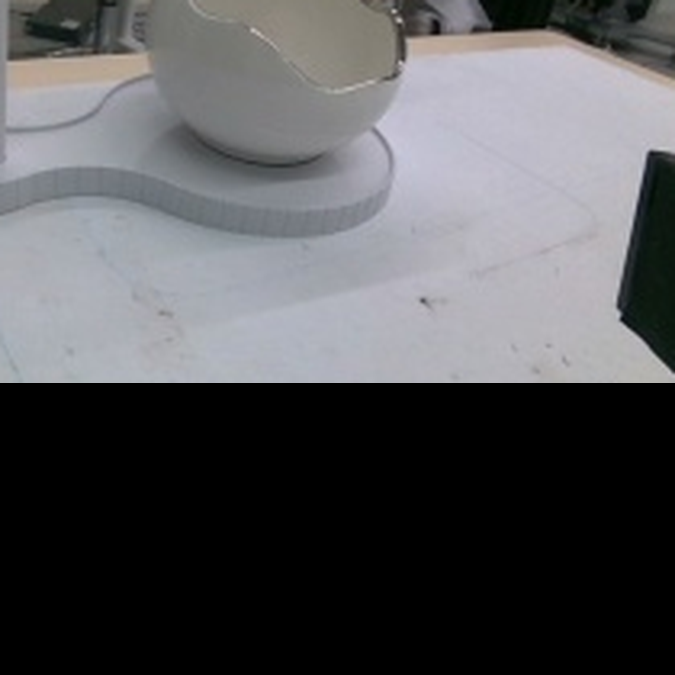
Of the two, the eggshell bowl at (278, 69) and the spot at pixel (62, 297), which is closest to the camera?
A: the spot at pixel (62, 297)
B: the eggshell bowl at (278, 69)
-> A: the spot at pixel (62, 297)
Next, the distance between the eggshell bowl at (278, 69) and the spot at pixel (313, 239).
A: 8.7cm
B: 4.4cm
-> A: 8.7cm
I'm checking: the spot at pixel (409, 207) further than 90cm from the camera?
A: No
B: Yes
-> A: No
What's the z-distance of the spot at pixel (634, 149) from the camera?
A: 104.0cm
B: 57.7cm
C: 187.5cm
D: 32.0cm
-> B: 57.7cm
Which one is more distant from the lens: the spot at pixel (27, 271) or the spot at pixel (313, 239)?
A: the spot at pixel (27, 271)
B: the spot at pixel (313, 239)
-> B: the spot at pixel (313, 239)
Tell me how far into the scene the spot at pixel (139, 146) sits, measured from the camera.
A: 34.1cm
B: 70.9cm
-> A: 34.1cm
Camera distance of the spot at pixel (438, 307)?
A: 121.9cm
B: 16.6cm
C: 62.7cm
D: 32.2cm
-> D: 32.2cm
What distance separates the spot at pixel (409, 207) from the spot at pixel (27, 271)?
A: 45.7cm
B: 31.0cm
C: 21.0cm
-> C: 21.0cm
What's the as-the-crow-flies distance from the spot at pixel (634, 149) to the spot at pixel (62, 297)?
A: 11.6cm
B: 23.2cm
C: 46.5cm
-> C: 46.5cm
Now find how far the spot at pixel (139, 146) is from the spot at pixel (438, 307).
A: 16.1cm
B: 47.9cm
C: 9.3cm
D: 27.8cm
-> A: 16.1cm
